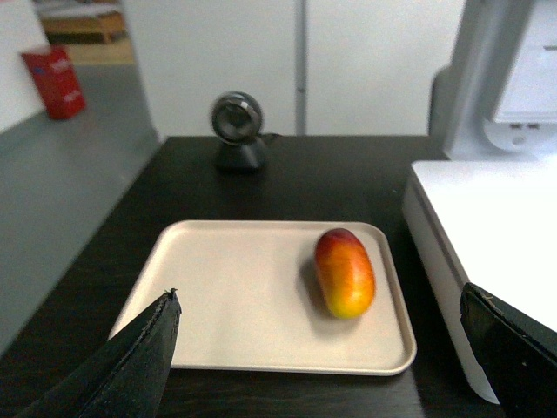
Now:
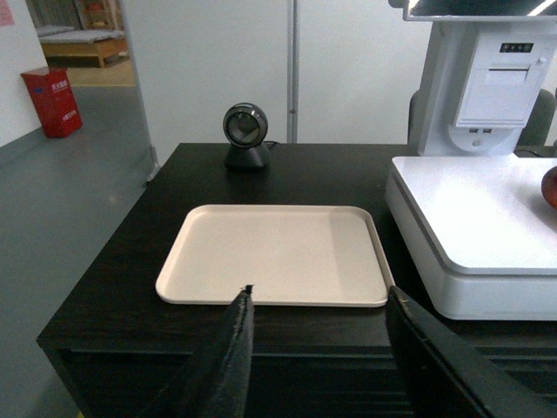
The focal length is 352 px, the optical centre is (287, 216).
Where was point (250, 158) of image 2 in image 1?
[243, 157]
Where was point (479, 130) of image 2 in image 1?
[524, 125]
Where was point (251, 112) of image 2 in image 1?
[243, 104]
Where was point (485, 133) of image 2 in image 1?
[530, 129]
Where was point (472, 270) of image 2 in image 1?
hidden
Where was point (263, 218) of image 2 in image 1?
[253, 237]
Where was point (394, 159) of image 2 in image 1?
[414, 165]
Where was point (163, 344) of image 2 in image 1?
out of view
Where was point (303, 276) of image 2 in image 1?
[297, 324]
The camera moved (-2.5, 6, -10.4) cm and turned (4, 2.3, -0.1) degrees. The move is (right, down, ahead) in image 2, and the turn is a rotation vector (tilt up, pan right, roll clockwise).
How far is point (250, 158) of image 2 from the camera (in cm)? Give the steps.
In image 1: (243, 157)
Lens distortion: small
With the camera's turn undone = (243, 157) rotated by (-4, -2.3, 0.1) degrees = (229, 182)
Disparity in y = 182 − 158 = 24 px
Pixels from centre = 182 − 216 = -34 px
Depth = (focal length × move down − pixels from centre × move ahead) / disparity = (352 × 6 − (-34) × (-10.4)) / 24 = (2112 − 353.6) / 24 = 1758.4 / 24 = 73.3 cm
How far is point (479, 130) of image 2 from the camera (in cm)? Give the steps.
In image 1: (524, 125)
Lens distortion: small
With the camera's turn undone = (524, 125) rotated by (-4, -2.3, 0.1) degrees = (501, 153)
Disparity in y = 153 − 130 = 23 px
Pixels from centre = 153 − 216 = -63 px
Depth = (focal length × move down − pixels from centre × move ahead) / disparity = (352 × 6 − (-63) × (-10.4)) / 23 = (2112 − 655.2) / 23 = 1456.8 / 23 = 63.3 cm
